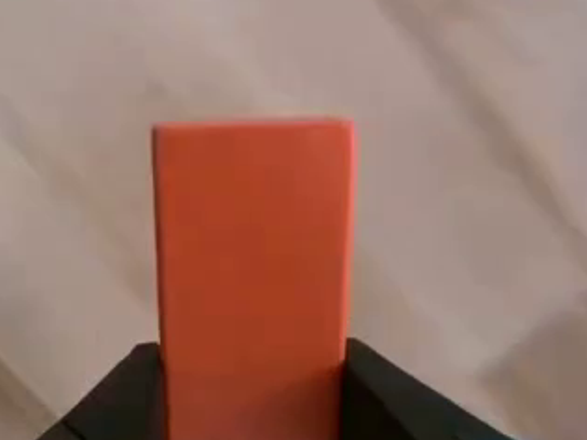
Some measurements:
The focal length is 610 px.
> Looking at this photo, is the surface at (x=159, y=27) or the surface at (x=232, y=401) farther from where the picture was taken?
The surface at (x=159, y=27).
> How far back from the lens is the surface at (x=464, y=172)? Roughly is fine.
0.16 m.
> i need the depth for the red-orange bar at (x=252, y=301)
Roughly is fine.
0.09 m.
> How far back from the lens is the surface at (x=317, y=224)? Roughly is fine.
0.09 m.
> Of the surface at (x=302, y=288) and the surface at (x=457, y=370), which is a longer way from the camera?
The surface at (x=457, y=370).
